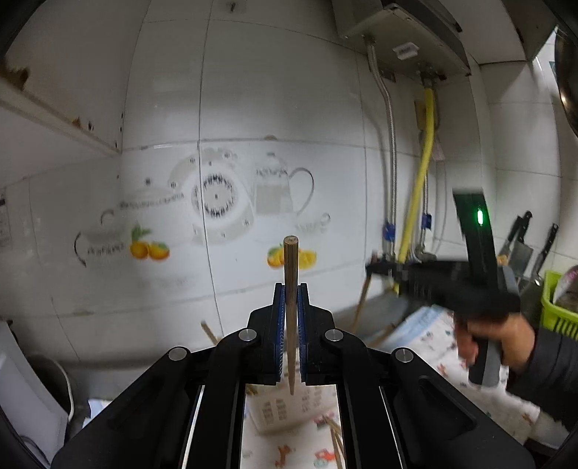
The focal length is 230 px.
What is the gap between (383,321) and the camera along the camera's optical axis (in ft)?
1.793

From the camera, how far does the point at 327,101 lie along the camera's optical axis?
38.3 centimetres

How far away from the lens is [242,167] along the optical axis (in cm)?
34.2

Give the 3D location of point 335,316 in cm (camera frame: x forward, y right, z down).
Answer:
(47.4, 10.3, 18.2)

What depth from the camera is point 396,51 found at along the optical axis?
327 millimetres

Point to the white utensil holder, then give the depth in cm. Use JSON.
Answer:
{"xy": [286, 406], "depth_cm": 26.9}

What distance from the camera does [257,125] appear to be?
0.338 metres

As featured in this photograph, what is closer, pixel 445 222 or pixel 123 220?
pixel 123 220

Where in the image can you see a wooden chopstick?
[291, 274]

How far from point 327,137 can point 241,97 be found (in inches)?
6.85

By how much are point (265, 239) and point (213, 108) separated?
233 millimetres

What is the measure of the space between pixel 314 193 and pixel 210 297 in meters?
0.261

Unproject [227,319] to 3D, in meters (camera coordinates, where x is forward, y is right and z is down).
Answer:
(0.378, -0.110, 0.152)

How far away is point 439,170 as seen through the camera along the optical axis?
0.571m

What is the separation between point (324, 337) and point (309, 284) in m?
0.370

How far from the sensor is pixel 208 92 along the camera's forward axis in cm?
29.0

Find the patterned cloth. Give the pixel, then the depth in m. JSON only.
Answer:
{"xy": [437, 344], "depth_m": 0.444}

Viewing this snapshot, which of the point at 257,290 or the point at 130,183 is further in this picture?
the point at 257,290

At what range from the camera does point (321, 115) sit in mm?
382

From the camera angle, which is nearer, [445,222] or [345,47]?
[345,47]
